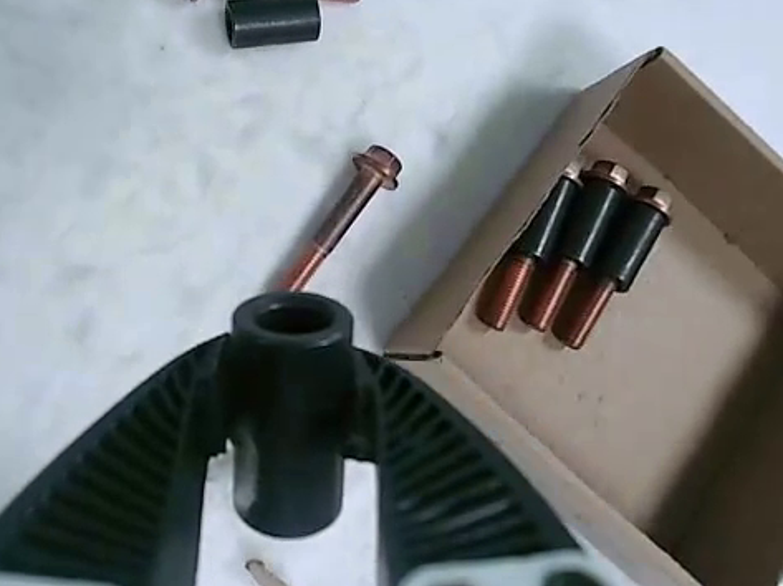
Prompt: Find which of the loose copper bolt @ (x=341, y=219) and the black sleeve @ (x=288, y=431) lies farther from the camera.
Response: The loose copper bolt.

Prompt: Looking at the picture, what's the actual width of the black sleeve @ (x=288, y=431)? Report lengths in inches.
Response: 0.9 inches.

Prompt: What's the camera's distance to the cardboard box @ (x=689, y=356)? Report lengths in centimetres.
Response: 31.2 centimetres.

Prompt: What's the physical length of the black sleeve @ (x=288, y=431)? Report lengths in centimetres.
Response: 4.1 centimetres.

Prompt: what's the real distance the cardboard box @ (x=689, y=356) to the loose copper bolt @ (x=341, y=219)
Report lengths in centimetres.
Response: 15.9 centimetres.

